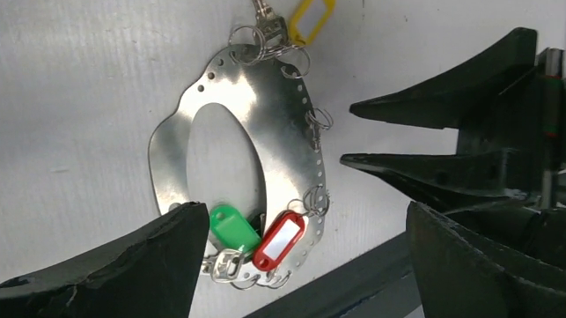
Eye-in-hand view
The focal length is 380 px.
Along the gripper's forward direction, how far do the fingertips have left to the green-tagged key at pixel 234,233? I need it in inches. 2 inches
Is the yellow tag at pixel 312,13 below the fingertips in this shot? no
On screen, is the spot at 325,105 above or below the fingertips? above
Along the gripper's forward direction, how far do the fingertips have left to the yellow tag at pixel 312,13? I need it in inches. 6 inches
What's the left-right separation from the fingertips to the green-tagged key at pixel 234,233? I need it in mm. left by 50 millimetres
